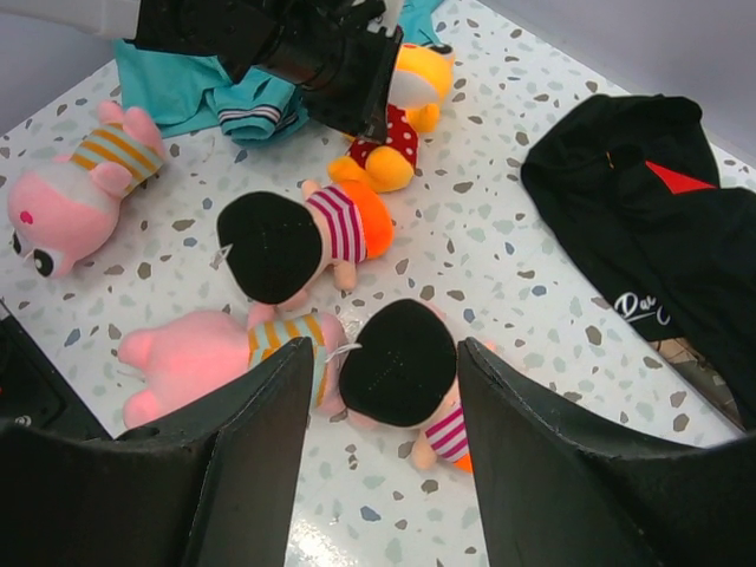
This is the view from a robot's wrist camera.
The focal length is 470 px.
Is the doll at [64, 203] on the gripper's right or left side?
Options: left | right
left
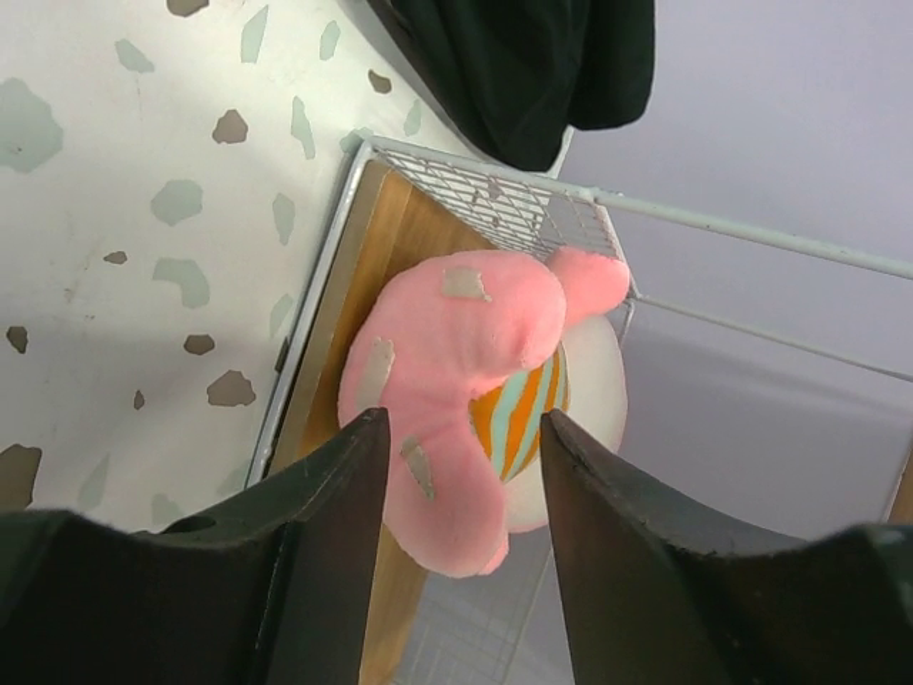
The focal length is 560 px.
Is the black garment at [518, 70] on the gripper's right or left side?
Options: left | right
right
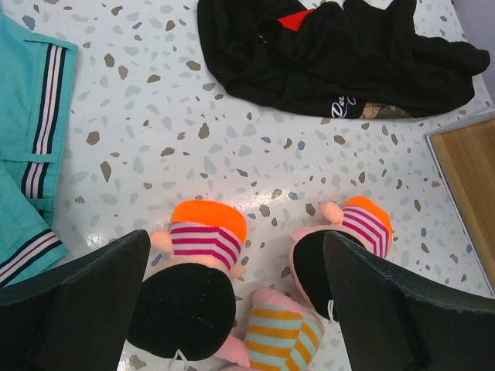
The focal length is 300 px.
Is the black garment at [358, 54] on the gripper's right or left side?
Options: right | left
right
